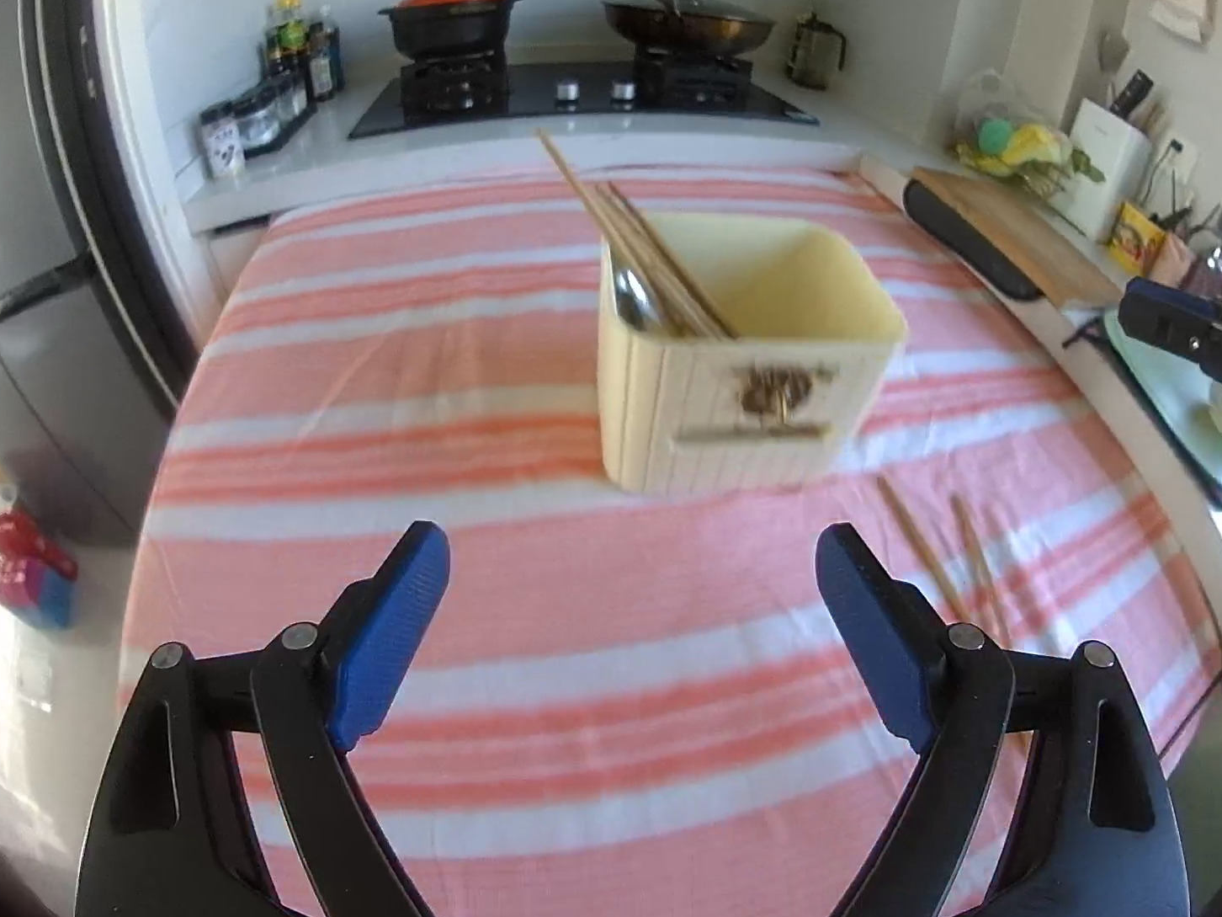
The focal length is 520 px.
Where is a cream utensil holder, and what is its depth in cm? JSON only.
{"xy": [762, 410], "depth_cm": 25.9}
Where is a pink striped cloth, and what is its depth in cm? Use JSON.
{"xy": [631, 722], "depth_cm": 21.7}
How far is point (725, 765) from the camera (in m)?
0.202
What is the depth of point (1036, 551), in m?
0.285
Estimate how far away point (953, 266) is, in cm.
56.5
